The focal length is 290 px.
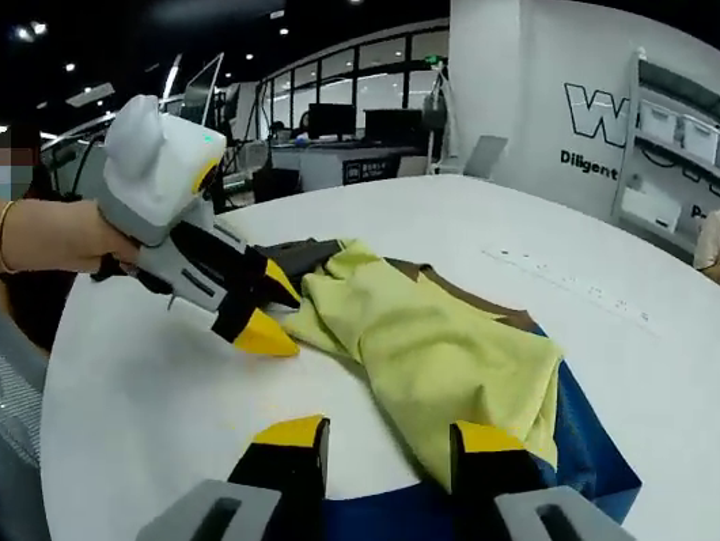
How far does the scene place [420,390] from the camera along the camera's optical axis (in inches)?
5.65

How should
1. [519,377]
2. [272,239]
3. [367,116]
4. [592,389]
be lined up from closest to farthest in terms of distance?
1. [519,377]
2. [592,389]
3. [272,239]
4. [367,116]

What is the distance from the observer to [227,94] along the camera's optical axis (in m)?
2.281

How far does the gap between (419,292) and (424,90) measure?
369.4 centimetres

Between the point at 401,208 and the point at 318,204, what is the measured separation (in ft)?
0.552

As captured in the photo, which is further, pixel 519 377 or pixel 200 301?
pixel 200 301

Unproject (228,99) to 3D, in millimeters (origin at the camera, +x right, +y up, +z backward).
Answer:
(-1342, 1732, -2304)

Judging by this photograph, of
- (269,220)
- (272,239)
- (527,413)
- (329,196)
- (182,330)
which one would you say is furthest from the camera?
(329,196)

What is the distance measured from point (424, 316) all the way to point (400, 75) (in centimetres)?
400.7

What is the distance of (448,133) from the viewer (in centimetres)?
218.7

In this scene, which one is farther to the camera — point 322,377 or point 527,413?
point 322,377

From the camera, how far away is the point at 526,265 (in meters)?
0.343

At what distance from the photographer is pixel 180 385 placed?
17.1 centimetres

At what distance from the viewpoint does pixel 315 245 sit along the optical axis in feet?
1.002

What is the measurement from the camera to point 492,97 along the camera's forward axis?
6.227ft

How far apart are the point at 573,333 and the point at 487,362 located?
5.77 inches

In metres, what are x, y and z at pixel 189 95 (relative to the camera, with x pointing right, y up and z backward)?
(-0.486, 0.497, -0.591)

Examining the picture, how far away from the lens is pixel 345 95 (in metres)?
3.913

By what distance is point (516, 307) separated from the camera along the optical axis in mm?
257

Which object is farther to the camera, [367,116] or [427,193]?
[367,116]

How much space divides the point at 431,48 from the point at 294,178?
2462 millimetres

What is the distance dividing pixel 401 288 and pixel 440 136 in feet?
8.195

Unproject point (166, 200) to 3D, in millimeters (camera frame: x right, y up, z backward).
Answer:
(-105, 39, -126)
